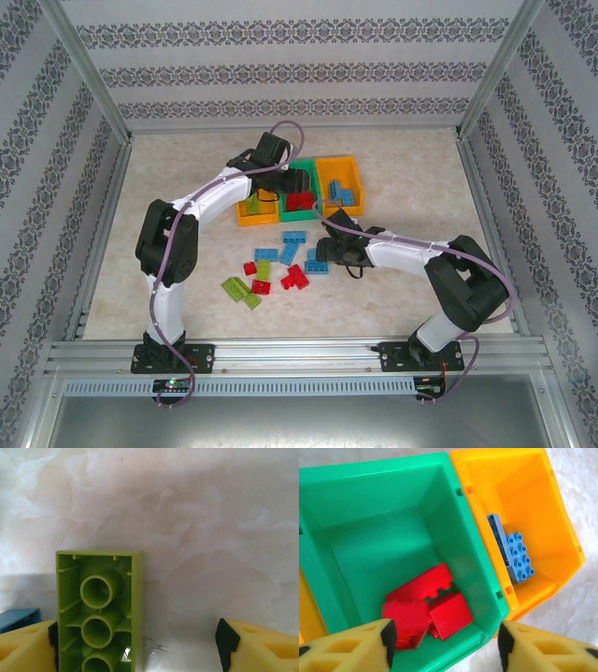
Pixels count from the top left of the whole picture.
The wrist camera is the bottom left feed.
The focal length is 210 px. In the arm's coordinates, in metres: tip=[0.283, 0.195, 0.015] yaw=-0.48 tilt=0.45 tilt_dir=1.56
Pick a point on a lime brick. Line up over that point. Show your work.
Lime brick: pixel (100, 607)
Going straight down, the gripper lands at: (141, 630)
Gap right in the picture ≈ -0.015 m
Gap up in the picture ≈ 0.013 m
Picture right, in the arm's axes = (cos(yaw), sin(yaw)) = (cos(-0.48), sin(-0.48)) = (0.887, -0.462)
Picture up, in the arm's axes = (-sin(yaw), cos(yaw)) = (0.462, 0.887)
Move = gap right * picture right + gap up * picture up = -0.015 * (0.887, -0.462) + 0.013 * (0.462, 0.887) = (-0.007, 0.018) m
New position = tip + move = (0.283, 0.195) + (-0.007, 0.018) = (0.276, 0.213) m
Distance to move = sqrt((-0.007)^2 + 0.018^2) = 0.019 m
Lined up to begin with (within 0.02 m)? 0.019 < 0.02, so yes
